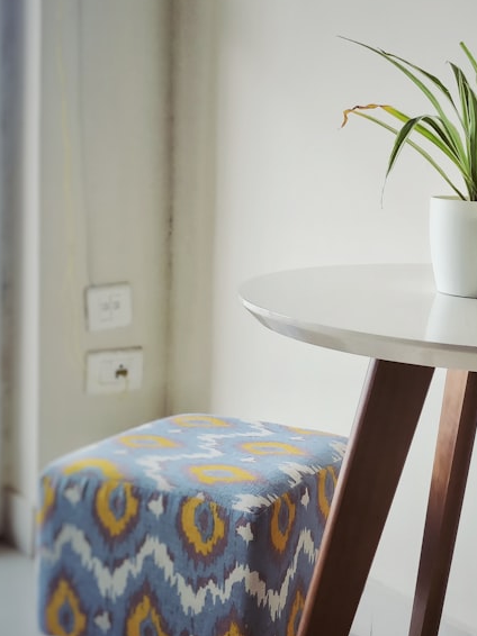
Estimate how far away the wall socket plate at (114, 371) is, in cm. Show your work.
Edge pixels: (85, 371), (143, 371)
True span ≈ 12.2 cm
Span in pixels = 143 − 85 = 58 px
Focal length ≈ 1020 px
Distance = focal length × true span / span in pixels = 1020 × 12.2 / 58 = 214.6 cm
